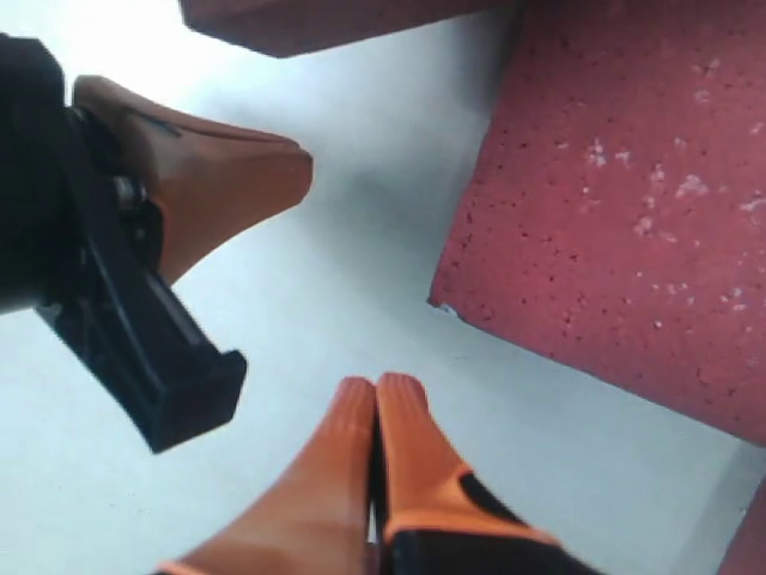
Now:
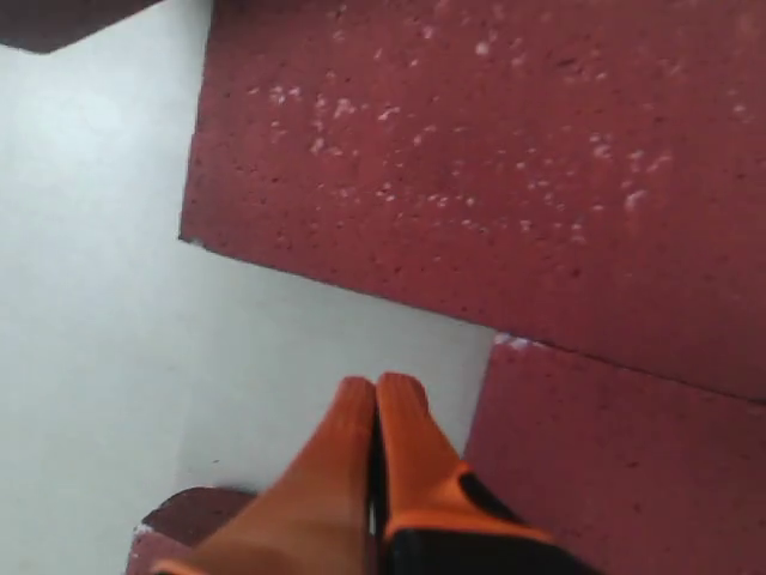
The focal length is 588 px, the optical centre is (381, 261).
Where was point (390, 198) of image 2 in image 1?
[738, 307]
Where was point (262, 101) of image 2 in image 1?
[573, 159]
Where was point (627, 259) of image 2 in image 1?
out of view
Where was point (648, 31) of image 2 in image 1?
out of view
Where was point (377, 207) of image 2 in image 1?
[717, 314]
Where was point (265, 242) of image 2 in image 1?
[544, 327]
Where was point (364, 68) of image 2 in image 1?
[733, 141]
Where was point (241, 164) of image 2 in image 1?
[528, 231]
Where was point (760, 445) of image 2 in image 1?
out of view
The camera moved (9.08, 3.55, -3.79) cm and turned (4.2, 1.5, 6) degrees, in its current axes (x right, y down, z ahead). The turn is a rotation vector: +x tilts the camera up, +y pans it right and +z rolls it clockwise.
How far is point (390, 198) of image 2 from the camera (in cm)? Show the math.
In image 1: (738, 307)
Lens distortion: small
With the camera's turn undone = (738, 307) rotated by (-4.2, -1.5, -6) degrees = (724, 313)
Shift in x = 724 - 390 = 334 px
Pixels from centre = 724 - 381 = 343 px
Depth = (focal length * move right - pixels from centre * move ahead) / shift = (588 * 9.08 - 343 * (-3.79)) / 334 = (5339.04 - (-1299.97)) / 334 = 6639.01 / 334 = 19.9 cm
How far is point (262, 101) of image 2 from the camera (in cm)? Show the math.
In image 1: (573, 159)
Lens distortion: small
With the camera's turn undone = (573, 159) rotated by (-4.2, -1.5, -6) degrees = (545, 185)
Shift in x = 545 - 262 = 283 px
Pixels from centre = 545 - 381 = 164 px
Depth = (focal length * move right - pixels from centre * move ahead) / shift = (588 * 9.08 - 164 * (-3.79)) / 283 = (5339.04 - (-621.56)) / 283 = 5960.6 / 283 = 21.1 cm
